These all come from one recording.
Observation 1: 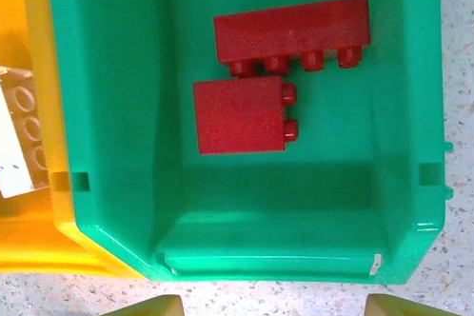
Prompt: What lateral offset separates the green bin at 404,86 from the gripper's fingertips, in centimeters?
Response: right by 3.9

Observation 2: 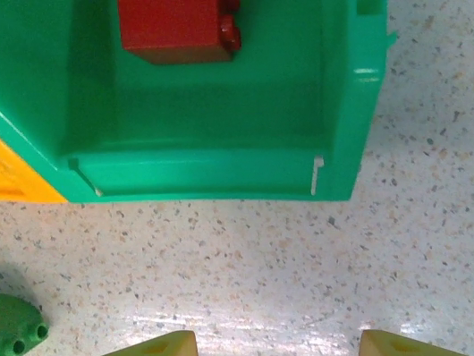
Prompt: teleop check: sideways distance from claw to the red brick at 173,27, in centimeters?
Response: left by 3.9

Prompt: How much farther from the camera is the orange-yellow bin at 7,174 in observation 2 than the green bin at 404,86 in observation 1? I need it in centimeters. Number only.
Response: 2.8

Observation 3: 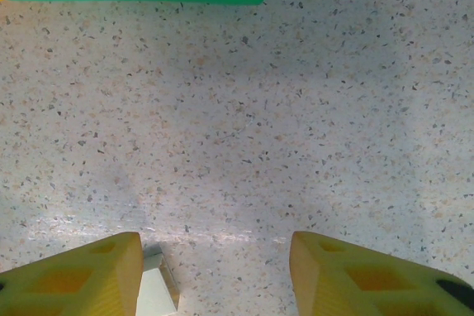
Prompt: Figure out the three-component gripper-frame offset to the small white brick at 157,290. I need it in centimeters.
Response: left by 3.3, down by 9.6, forward by 5.8

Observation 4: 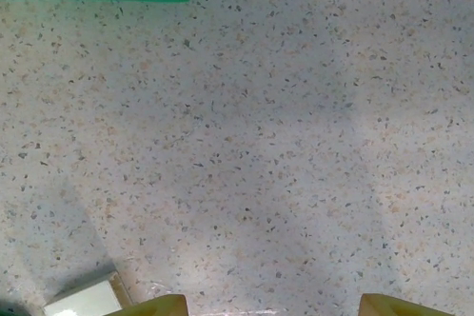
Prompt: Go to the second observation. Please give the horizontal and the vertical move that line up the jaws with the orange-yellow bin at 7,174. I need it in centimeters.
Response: left by 10.6, up by 2.7

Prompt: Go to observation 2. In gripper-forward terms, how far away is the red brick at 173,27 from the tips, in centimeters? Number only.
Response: 8.1

